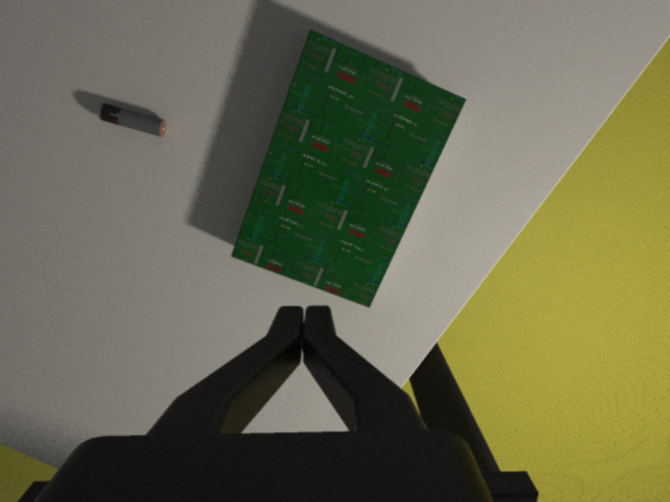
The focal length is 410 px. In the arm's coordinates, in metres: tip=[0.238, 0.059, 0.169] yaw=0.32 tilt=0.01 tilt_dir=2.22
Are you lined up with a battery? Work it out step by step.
Battery: pixel (131, 119)
Spot straight below the gripper: (318, 215)
Error right in the image ≈ -0.150 m
Error up in the image ≈ 0.077 m
Image right, in the arm's axes = (cos(yaw), sin(yaw)) = (cos(0.32), sin(0.32)) = (0.949, 0.315)
Image up, in the arm's axes = (-sin(yaw), cos(yaw)) = (-0.315, 0.949)
Move = error right · image right + error up · image up = -0.150 · (0.949, 0.315) + 0.077 · (-0.315, 0.949) = (-0.167, 0.026) m
Target = tip + move = (0.238, 0.059) + (-0.167, 0.026) = (0.071, 0.085) m
Length of the move = √((-0.167)² + 0.026²) = 0.169 m
Lined up (within 0.02 m)? 0.169 ≥ 0.02, so no
